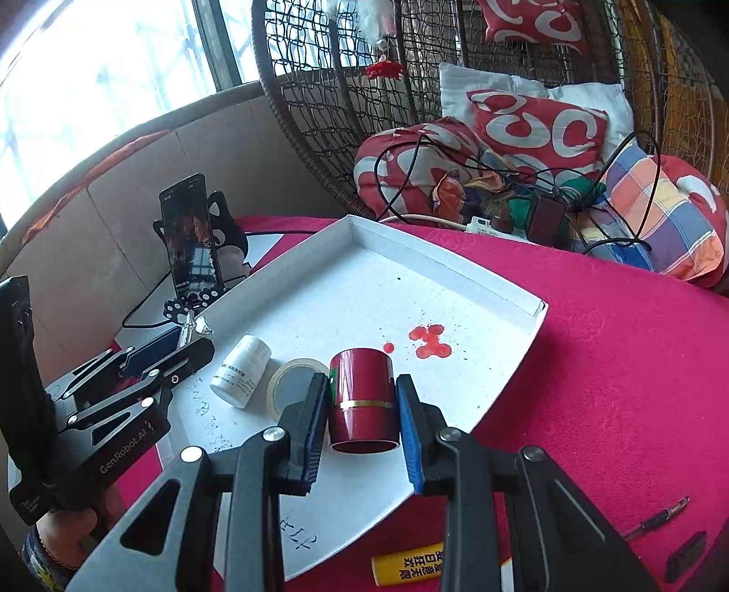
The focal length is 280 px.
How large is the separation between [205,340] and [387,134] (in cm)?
41.6

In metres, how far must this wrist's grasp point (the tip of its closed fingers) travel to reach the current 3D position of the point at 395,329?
0.128

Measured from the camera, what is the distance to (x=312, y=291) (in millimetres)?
311

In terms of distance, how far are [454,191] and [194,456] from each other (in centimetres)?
41.7

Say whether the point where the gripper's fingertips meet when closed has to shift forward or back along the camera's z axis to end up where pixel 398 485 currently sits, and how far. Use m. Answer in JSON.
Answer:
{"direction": "forward", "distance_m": 0.032}

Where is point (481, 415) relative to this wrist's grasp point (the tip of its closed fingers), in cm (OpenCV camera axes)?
(7.0, 2.7, 1.7)

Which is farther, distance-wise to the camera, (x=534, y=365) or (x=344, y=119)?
(x=344, y=119)

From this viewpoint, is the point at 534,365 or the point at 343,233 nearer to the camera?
the point at 534,365

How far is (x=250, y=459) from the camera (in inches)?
2.54

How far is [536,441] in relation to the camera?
0.156 meters

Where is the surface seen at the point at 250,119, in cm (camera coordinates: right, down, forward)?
(-24.8, -42.1, 48.7)

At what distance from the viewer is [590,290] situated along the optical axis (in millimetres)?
227

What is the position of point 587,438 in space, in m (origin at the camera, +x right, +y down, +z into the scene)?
(0.168, 0.097, 0.141)

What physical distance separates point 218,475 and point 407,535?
0.467ft

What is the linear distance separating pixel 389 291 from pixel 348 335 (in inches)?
2.53

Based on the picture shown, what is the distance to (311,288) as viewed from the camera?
31.5cm

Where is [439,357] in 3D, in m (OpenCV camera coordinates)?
(0.064, 0.041, 0.223)

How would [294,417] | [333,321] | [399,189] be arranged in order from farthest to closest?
[399,189], [333,321], [294,417]

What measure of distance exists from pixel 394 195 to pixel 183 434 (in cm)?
38.6

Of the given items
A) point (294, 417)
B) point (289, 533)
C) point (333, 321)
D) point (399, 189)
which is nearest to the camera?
point (294, 417)

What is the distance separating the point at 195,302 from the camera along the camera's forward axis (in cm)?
29.9

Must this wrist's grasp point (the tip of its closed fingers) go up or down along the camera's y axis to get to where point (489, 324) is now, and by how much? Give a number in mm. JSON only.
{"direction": "up", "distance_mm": 22}

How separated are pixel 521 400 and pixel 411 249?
0.183 meters

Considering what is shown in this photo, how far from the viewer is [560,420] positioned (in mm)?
159

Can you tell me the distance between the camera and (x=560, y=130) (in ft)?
1.451

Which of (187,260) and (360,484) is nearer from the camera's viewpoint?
(360,484)

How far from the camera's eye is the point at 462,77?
1.761 feet
